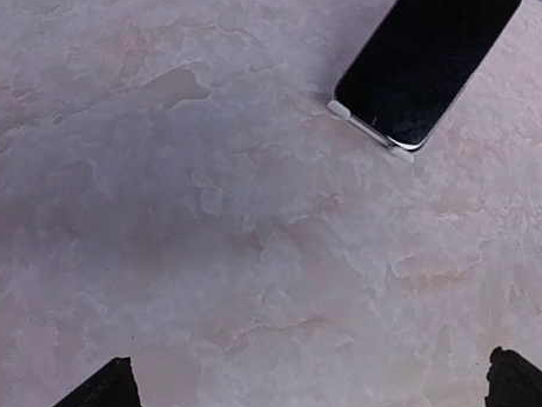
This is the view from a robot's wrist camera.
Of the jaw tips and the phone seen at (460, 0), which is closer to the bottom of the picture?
the jaw tips
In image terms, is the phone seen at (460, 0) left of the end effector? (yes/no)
no
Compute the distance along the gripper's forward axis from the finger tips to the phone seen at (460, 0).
approx. 21.2 centimeters
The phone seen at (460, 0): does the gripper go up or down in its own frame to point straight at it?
up
